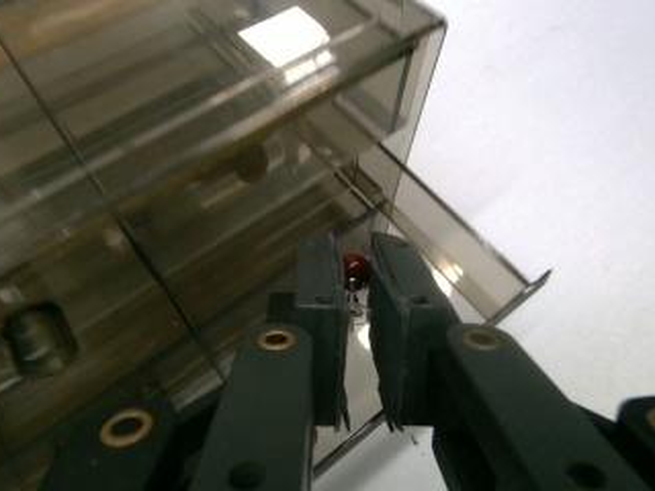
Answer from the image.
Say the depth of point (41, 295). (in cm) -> Estimated at 7.7 cm.
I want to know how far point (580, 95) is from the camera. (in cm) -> Approximately 24.0 cm.
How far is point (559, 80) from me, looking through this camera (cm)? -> Roughly 24.5 cm.
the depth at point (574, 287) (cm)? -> About 18.6 cm from the camera.
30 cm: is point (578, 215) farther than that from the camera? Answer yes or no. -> no
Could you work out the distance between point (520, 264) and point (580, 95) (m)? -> It comes to 0.114 m.
